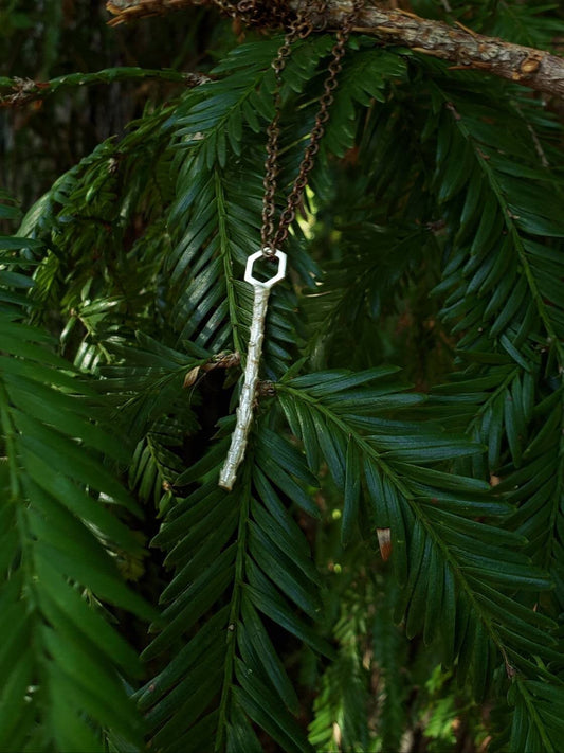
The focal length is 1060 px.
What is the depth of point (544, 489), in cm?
25.2
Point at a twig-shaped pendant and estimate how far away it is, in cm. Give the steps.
Position in the image: (251, 362)
Opposite edges: (230, 489), (270, 250)
Span in the image = sqrt((270 - 230)**2 + (489 - 250)**2) = 242 px
Actual span ~ 5.4 cm
Distance = focal length * actual span / span in the image = 1060 * 5.4 / 242 = 23.7 cm
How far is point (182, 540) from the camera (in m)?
0.221
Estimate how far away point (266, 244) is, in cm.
26.1
